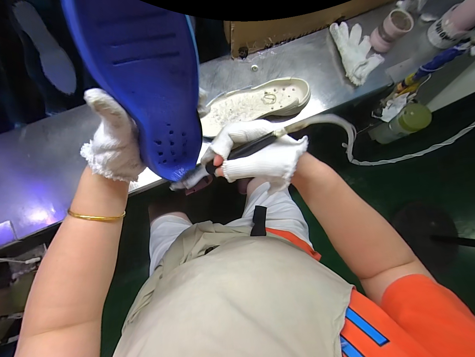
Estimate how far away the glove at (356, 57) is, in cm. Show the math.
Endpoints: (332, 23), (368, 76)
Real size ≈ 16.8 cm
Size in the image = √((368 − 332)² + (76 − 23)²) = 64 px
Focal length ≈ 200 px
Distance from the camera = focal length × real size / size in the image = 200 × 16.8 / 64 = 52.5 cm
